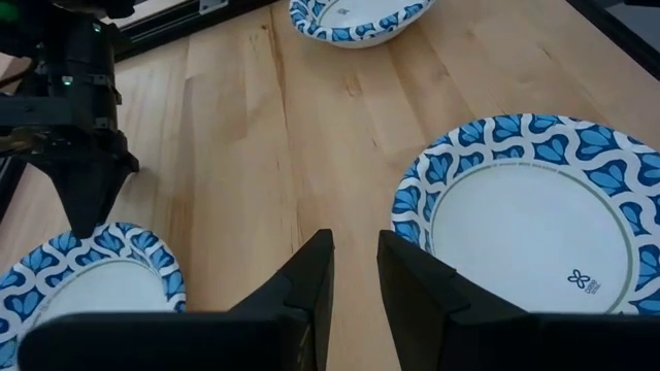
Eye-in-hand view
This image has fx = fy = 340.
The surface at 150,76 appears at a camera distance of 20.3 inches.
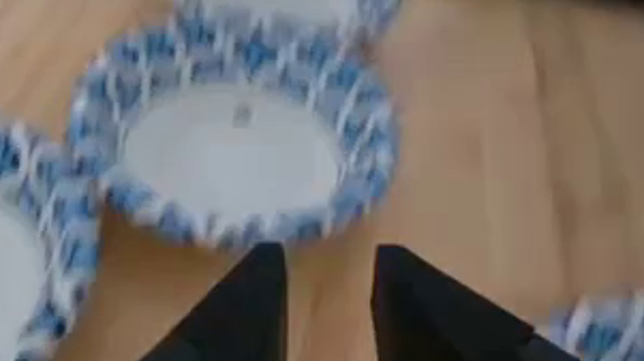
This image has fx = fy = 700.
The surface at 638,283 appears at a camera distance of 15.8 inches.
